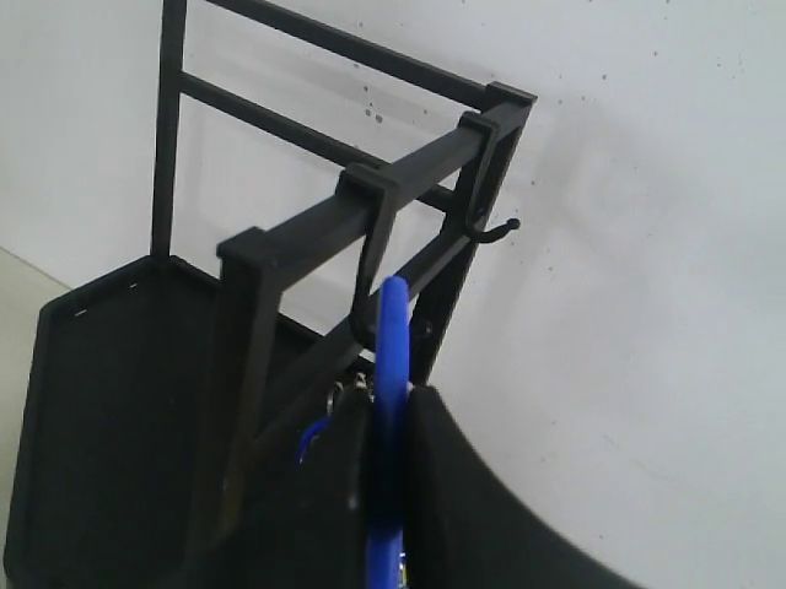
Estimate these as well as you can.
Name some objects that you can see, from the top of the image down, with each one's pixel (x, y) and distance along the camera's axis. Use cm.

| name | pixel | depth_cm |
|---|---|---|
| black hook | [489, 129] | 23.7 |
| black hook | [356, 179] | 16.1 |
| black metal rack | [167, 399] | 37.0 |

